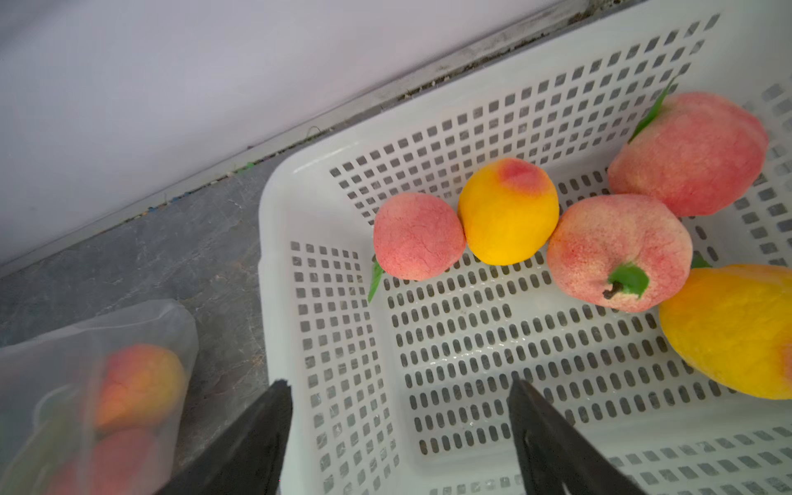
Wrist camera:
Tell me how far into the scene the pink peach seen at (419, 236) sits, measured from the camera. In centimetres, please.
about 19.1 cm
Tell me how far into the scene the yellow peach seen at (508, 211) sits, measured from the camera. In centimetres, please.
about 18.1 cm
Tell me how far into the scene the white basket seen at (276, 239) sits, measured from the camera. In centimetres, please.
about 18.4 cm
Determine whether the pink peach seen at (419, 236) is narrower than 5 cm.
no
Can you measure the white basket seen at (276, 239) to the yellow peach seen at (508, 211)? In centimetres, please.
about 15.3 cm
